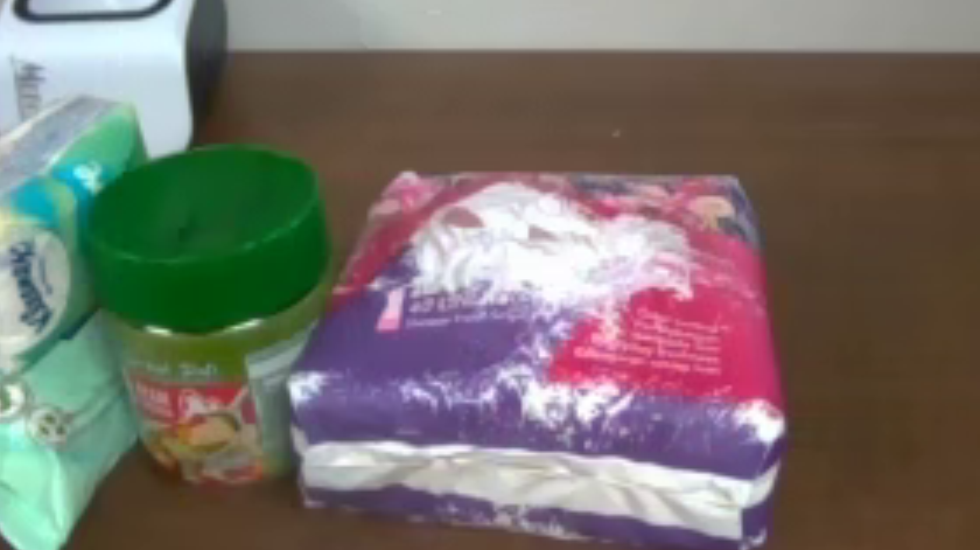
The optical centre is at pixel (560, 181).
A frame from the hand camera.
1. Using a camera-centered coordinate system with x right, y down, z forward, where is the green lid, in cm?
[-9.6, 1.4, 31.0]
